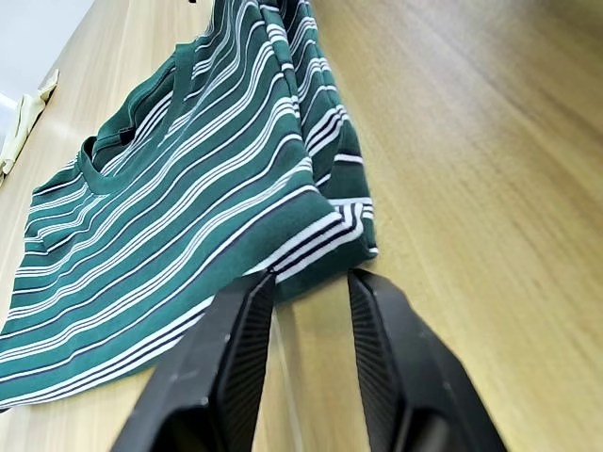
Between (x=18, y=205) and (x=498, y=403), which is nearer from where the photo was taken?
(x=498, y=403)

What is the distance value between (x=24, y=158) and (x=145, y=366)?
1.842ft

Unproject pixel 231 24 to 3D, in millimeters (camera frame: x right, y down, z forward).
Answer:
(-48, -146, 189)

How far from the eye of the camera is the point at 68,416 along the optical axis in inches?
6.49

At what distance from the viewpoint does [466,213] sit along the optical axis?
0.092m

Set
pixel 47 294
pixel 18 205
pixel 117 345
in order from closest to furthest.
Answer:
pixel 117 345
pixel 47 294
pixel 18 205

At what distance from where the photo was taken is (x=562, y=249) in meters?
0.076

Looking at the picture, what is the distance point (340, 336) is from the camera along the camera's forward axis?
0.102m

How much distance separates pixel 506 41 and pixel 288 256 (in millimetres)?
110

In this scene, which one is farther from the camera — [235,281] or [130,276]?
[130,276]

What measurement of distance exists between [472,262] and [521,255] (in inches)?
0.48

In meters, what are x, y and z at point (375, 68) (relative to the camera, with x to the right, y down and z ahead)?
(0.033, -0.080, 0.129)

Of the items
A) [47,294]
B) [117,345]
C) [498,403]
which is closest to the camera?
[498,403]

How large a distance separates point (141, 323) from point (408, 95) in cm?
16.7

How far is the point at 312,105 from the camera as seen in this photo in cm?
13.3

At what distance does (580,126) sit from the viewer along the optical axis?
0.082 metres

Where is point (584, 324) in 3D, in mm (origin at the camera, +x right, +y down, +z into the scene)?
(70, 20, 70)

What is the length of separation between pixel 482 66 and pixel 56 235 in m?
0.322

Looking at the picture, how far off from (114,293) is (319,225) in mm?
147

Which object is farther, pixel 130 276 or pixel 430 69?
pixel 130 276

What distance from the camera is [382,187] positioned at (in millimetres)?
109

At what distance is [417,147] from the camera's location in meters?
0.107

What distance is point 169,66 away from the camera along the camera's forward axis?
0.750 feet
